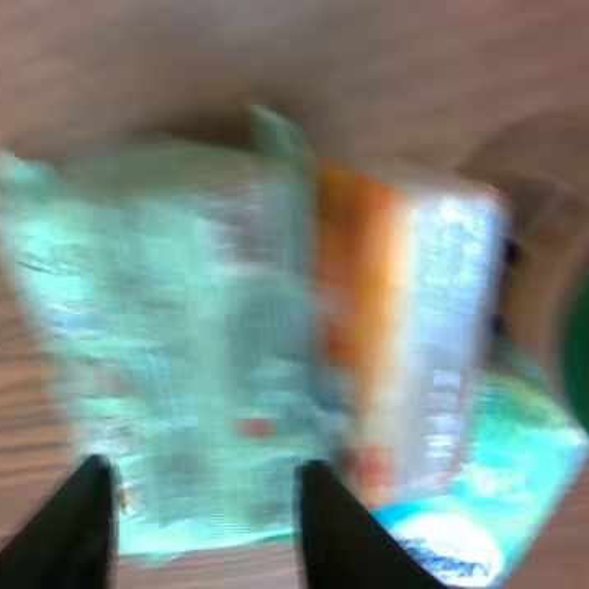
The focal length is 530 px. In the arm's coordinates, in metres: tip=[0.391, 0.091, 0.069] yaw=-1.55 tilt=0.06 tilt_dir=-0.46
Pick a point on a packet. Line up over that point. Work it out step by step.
Packet: at (152, 234)
Spot straight below the gripper: (215, 381)
Offset right in the picture ≈ -0.013 m
Offset up in the picture ≈ 0.036 m
Picture right, in the arm's axes = (cos(yaw), sin(yaw)) = (cos(-1.55), sin(-1.55)) = (0.021, -1.000)
Picture up, in the arm's axes = (-sin(yaw), cos(yaw)) = (1.000, 0.021)
Move = offset right × picture right + offset up × picture up = -0.013 × (0.021, -1.000) + 0.036 × (1.000, 0.021) = (0.036, 0.014) m
Target = tip + move = (0.391, 0.091) + (0.036, 0.014) = (0.427, 0.105) m
Distance to move = √(0.036² + 0.014²) = 0.039 m
Lined up already (within 0.02 m)? 0.039 ≥ 0.02, so no
